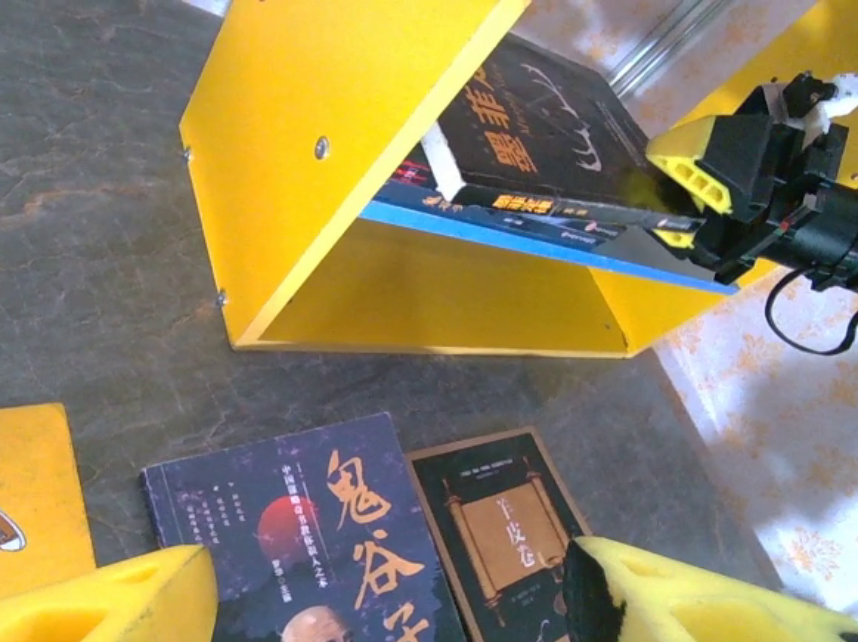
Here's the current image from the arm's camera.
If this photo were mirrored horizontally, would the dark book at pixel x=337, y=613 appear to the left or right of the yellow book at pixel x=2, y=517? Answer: Left
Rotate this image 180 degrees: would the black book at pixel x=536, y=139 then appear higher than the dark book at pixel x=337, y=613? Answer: No
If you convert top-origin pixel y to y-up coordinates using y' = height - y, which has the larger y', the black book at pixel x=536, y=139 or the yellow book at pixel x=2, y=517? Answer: The black book
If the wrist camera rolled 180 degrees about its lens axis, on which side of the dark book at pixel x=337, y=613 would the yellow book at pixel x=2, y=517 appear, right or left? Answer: Right
